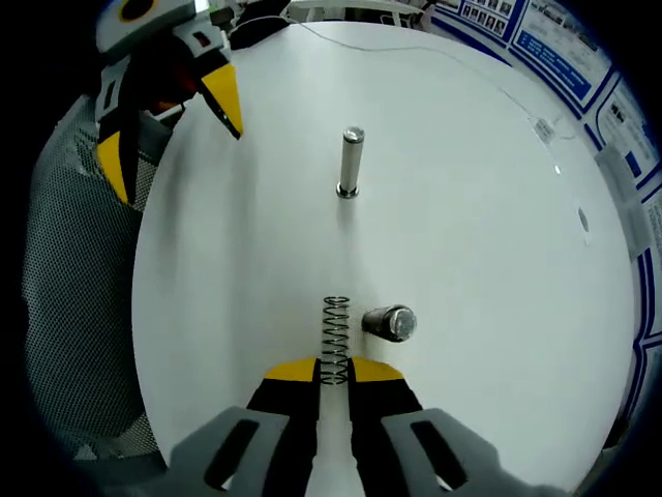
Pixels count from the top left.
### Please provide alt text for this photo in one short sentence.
A gripper with yellow-tipped fingers holds a metal spring over a white table with two metal cylindrical parts, while another gripper is visible at the upper left.

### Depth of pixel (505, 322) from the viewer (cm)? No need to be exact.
13

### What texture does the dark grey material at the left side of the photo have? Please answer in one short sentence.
The dark grey material has a fine mesh texture.

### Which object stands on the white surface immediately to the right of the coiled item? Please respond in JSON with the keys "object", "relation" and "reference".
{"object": "short metal cylinder", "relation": "next to", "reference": "coiled spring"}

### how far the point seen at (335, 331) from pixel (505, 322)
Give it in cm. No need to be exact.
14

